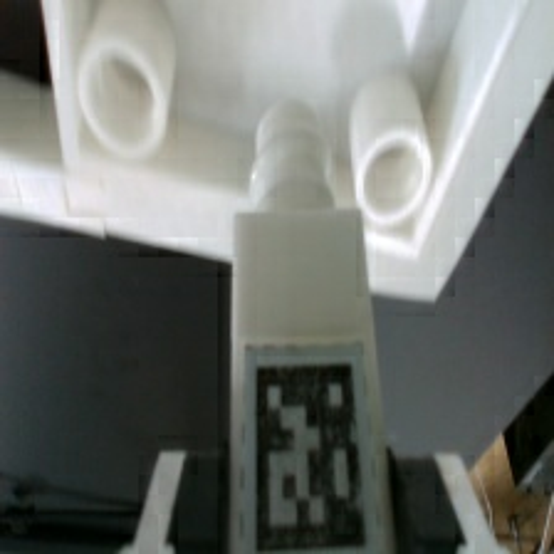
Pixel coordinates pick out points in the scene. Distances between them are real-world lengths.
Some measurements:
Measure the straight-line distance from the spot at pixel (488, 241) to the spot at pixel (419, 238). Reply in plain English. It comes to 7.1 cm.
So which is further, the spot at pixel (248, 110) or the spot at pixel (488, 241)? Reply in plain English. The spot at pixel (488, 241), by depth.
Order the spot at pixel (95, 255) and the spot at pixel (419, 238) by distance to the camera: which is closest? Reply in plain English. The spot at pixel (419, 238) is the nearer one.
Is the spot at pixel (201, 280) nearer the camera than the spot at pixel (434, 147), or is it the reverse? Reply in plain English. The spot at pixel (434, 147), it seems.
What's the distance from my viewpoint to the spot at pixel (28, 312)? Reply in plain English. About 25.6 cm from the camera.
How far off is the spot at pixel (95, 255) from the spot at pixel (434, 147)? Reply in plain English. The distance is about 19.0 cm.
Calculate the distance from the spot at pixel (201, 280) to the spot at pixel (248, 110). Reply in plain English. The distance is about 8.4 cm.
